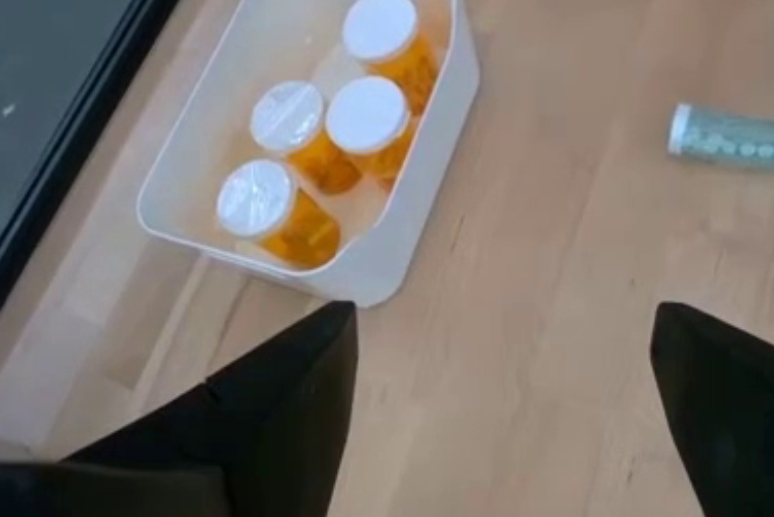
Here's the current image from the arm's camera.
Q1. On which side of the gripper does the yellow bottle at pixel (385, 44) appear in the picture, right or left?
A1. left

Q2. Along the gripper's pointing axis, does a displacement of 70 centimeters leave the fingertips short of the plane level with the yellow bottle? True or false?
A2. False

